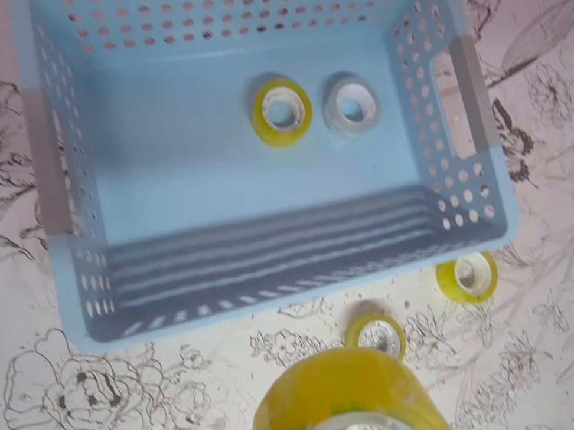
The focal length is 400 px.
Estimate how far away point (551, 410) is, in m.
0.351
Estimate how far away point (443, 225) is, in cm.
33.1
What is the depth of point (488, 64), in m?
0.387
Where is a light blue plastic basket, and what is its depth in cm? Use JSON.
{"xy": [201, 227], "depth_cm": 31.1}
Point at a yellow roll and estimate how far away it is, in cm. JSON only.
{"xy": [342, 389], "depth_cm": 9.1}
